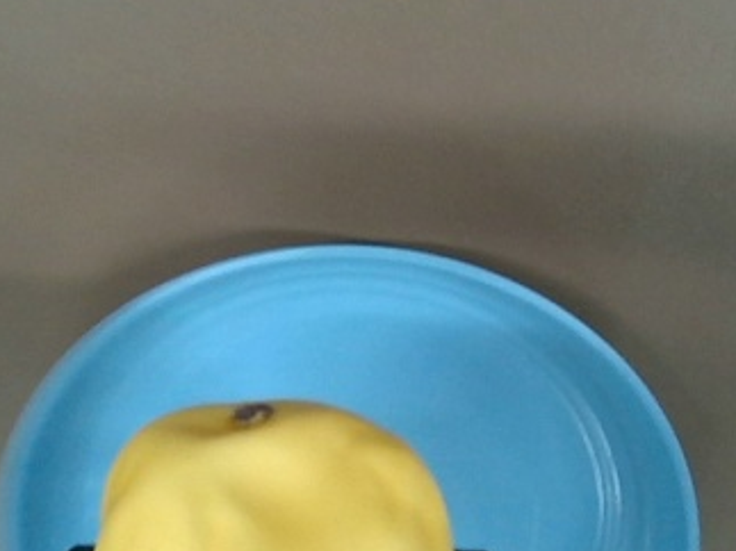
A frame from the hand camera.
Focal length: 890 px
[request] Using depth, how far is the surface at (700, 285) from the surface at (630, 262)?
[A] 1.0 centimeters
[B] 4.4 centimeters
[C] 2.1 centimeters
[reply] C
[request] What's the depth to the surface at (609, 301)?
[A] 35.3 centimeters
[B] 24.4 centimeters
[reply] B
[request] Tell me how far into the scene the surface at (700, 285) sits, measured from the camera.
[A] 38.0 centimeters
[B] 59.6 centimeters
[C] 24.2 centimeters
[reply] C
[request] Depth estimate for the surface at (62, 89), please.
[A] 22.5 centimeters
[B] 32.8 centimeters
[reply] A
